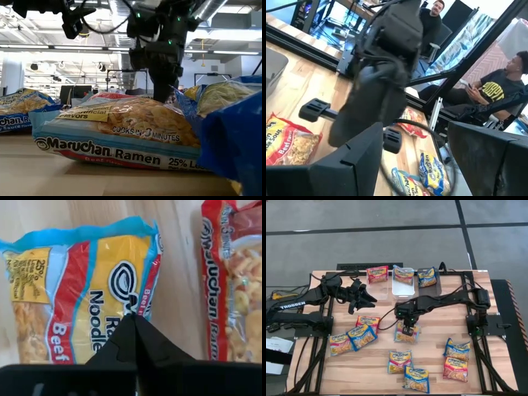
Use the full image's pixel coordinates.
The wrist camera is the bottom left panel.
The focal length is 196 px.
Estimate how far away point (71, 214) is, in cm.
15.3
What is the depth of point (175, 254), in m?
0.141
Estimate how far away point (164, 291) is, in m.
0.146
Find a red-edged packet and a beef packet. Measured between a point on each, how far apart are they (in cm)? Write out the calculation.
Red-edged packet: pixel (251, 279), depth: about 10.5 cm
Beef packet: pixel (82, 293), depth: about 11.5 cm
Offset across the image: about 9.4 cm
Depth offset = 11.5 - 10.5 = 1.0 cm
Straight-line distance = sqrt(offset across the image^2 + depth offset^2) = sqrt(9.4^2 + 1.0^2) = 9.5 cm
